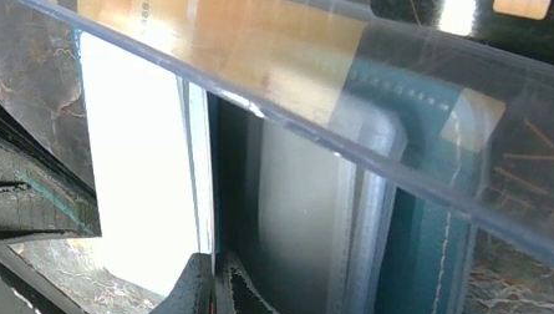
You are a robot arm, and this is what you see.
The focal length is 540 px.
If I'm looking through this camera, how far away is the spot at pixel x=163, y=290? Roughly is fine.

21cm, roughly.

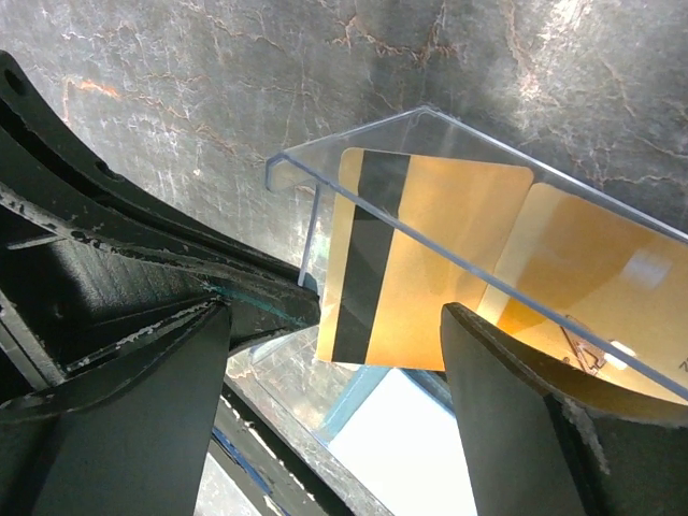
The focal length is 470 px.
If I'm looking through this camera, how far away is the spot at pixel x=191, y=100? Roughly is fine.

23cm, roughly.

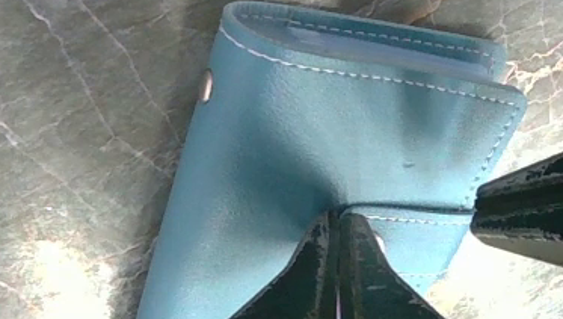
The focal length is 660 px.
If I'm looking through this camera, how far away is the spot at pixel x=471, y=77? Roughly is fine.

14cm, roughly.

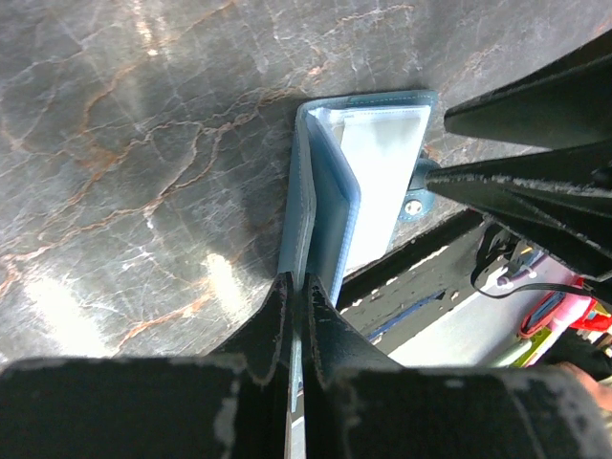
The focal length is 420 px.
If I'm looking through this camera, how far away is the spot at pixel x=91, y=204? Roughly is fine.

14cm, roughly.

